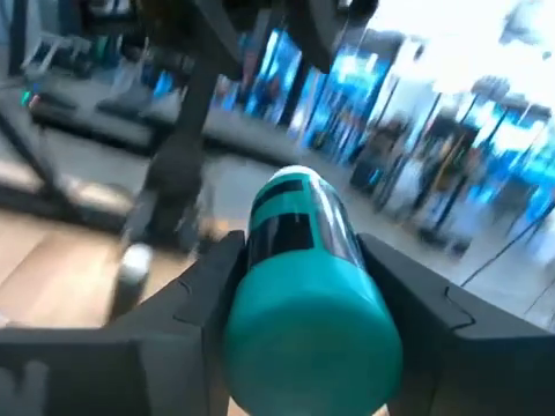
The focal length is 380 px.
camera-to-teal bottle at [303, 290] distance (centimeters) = 7
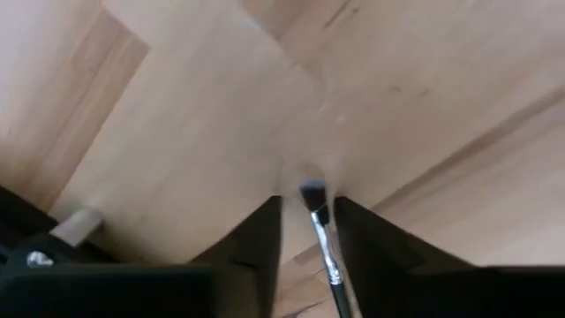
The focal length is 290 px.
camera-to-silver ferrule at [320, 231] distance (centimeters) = 11
